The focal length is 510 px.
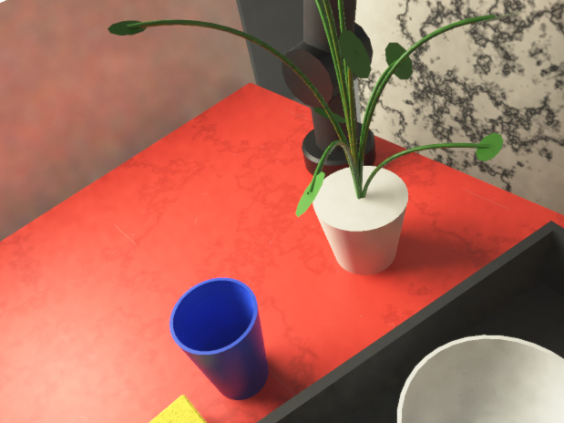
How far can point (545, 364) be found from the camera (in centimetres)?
37.0

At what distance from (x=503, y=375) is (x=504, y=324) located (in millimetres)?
101

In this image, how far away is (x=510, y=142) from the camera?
3.029 feet

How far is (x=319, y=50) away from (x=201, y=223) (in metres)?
0.260

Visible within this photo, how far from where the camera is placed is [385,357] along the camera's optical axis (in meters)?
0.420

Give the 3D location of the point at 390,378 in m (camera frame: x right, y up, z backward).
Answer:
(0.094, -0.145, -0.448)

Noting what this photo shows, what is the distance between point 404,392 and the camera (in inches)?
14.62

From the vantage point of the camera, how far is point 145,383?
50.8 centimetres

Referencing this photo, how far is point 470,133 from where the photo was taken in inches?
38.54

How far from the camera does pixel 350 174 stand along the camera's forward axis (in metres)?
0.544

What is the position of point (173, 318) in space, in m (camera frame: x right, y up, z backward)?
(-0.092, -0.090, -0.430)

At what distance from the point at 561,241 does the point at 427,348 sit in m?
0.152

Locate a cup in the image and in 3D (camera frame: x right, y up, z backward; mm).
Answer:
(217, 327), at (-61, -110, -484)

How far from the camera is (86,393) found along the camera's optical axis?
51.2cm
